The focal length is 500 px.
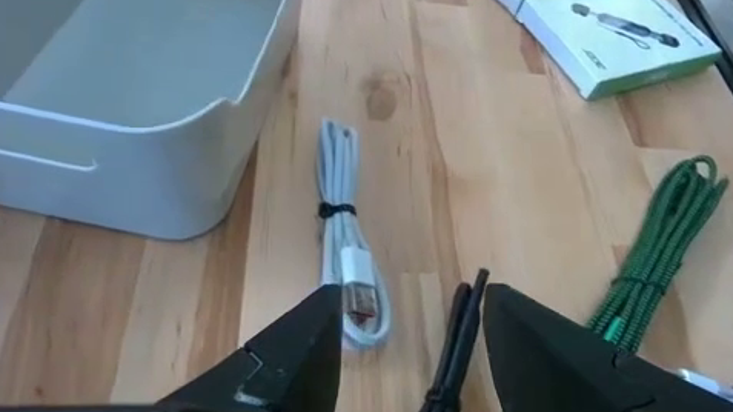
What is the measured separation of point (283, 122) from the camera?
27.2cm

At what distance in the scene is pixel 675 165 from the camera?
289 millimetres

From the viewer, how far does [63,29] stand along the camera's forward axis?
0.29 m

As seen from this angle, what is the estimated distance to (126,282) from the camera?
209 millimetres

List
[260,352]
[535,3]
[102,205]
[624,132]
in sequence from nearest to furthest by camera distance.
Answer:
1. [260,352]
2. [102,205]
3. [624,132]
4. [535,3]

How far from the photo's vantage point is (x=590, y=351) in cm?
7.1

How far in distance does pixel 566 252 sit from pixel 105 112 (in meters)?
0.24

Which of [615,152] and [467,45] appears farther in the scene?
[467,45]

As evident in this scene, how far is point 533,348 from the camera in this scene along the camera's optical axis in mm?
76

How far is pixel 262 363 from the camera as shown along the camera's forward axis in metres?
0.07

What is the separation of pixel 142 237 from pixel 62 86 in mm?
104

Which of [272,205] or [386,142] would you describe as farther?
[386,142]

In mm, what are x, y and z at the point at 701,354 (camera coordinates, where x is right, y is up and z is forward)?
(158, -70, 226)

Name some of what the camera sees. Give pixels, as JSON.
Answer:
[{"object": "black cable", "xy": [451, 374]}, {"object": "white cable", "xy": [343, 257]}, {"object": "green braided cable", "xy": [660, 251]}]

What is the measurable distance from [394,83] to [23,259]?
0.21 metres

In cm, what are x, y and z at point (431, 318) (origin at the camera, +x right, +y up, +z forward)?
(2.9, -5.0, 21.9)

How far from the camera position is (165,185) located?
18.4cm

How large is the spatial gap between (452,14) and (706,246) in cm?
21.6
